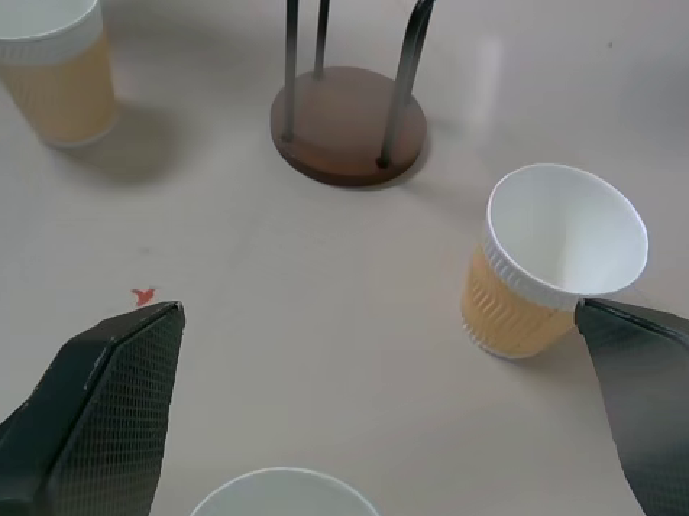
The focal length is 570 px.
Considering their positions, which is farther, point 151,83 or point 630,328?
point 151,83

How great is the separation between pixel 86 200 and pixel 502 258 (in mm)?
238

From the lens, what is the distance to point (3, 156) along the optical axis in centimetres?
34.4

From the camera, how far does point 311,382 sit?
0.29m

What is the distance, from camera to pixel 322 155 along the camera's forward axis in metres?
0.36

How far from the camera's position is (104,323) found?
86 millimetres

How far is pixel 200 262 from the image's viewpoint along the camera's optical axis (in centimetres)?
31.5

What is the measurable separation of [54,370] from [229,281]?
242 mm

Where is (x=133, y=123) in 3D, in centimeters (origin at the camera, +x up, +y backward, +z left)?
(8.8, -36.9, 13.8)

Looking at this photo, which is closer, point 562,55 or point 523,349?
point 523,349

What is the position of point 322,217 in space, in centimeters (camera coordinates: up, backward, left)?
(2.4, -34.4, 1.4)

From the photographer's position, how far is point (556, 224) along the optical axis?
11.12 inches

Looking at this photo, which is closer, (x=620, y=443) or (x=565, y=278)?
(x=620, y=443)

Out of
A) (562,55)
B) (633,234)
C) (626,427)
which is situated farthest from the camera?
(562,55)

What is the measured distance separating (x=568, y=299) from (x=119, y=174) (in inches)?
10.34

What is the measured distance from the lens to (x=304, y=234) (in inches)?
13.17

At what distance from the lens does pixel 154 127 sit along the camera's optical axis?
0.37 meters

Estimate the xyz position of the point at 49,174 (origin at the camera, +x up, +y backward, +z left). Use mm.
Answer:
(51, -340, 179)

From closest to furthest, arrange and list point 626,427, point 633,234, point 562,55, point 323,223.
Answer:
point 626,427, point 633,234, point 323,223, point 562,55

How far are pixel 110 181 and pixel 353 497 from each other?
0.24 metres

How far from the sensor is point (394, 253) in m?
0.34

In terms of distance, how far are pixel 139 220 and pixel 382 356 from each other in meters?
0.16

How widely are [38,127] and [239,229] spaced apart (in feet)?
0.46
